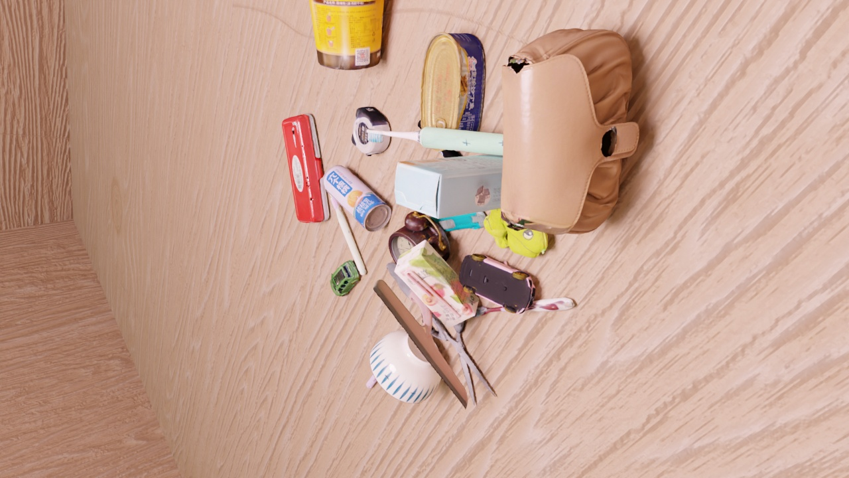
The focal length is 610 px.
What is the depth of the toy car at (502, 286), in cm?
80.4
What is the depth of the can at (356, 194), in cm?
101.0
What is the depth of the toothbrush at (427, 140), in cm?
75.9
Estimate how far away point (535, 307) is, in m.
0.79
